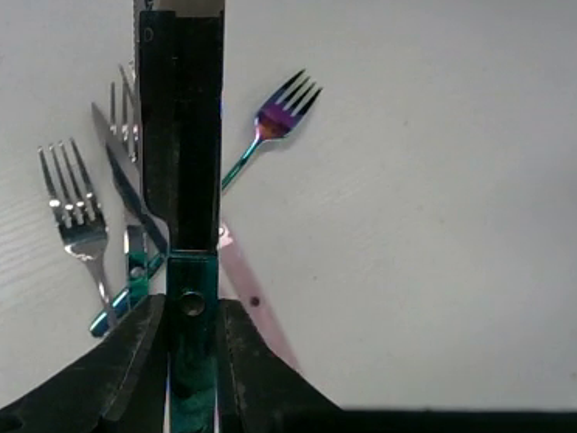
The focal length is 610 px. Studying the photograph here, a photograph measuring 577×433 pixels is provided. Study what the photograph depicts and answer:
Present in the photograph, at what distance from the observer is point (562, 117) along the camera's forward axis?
0.450 meters

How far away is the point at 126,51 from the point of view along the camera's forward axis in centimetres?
36.8

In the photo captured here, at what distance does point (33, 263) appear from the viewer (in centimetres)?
32.4

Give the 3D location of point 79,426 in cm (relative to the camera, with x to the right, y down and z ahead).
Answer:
(-2.5, 2.5, 6.9)

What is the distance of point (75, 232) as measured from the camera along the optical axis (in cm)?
33.2

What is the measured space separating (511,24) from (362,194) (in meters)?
0.178

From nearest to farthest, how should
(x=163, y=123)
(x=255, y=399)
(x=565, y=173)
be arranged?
(x=255, y=399) < (x=163, y=123) < (x=565, y=173)

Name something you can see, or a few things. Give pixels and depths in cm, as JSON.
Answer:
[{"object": "green-handled knife", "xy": [183, 155], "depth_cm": 12.2}]

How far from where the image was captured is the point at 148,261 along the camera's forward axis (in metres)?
0.334

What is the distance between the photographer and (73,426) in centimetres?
6.9

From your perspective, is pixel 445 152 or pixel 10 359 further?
pixel 445 152

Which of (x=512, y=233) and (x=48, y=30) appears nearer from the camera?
(x=48, y=30)

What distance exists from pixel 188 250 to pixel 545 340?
0.342 metres

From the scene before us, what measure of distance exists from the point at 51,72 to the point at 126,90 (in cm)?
4.5

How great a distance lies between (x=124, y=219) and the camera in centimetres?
34.3

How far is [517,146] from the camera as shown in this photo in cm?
43.4

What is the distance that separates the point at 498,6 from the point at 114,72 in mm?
278

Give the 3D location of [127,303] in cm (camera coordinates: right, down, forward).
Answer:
(-9.0, 4.9, 33.0)
